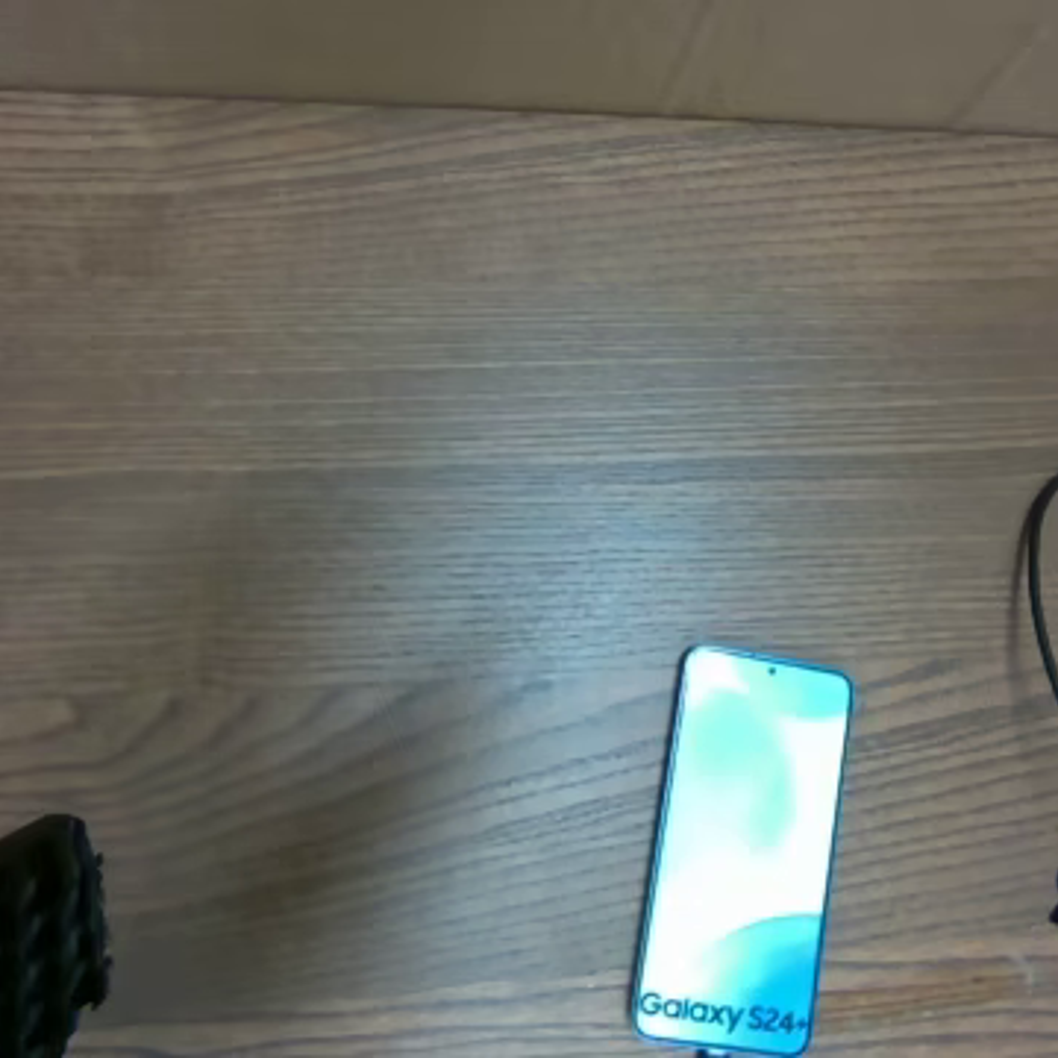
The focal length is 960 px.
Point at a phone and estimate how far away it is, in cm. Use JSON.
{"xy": [727, 971], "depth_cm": 38.4}
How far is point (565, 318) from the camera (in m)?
0.421
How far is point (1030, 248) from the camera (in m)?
0.463
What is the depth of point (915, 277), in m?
0.451
